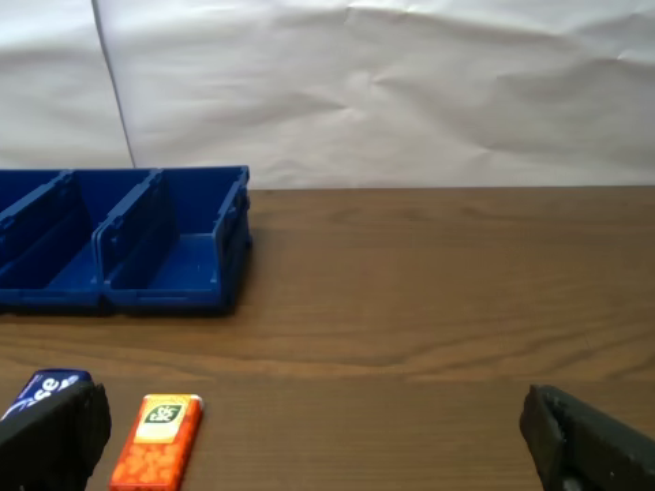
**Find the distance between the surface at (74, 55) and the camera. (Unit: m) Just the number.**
0.522

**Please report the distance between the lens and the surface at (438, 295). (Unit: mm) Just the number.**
413

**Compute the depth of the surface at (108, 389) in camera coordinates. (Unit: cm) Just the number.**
31.6

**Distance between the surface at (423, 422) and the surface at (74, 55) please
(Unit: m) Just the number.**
0.549

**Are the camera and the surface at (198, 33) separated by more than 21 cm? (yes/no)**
Yes

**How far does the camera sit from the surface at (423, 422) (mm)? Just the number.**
292

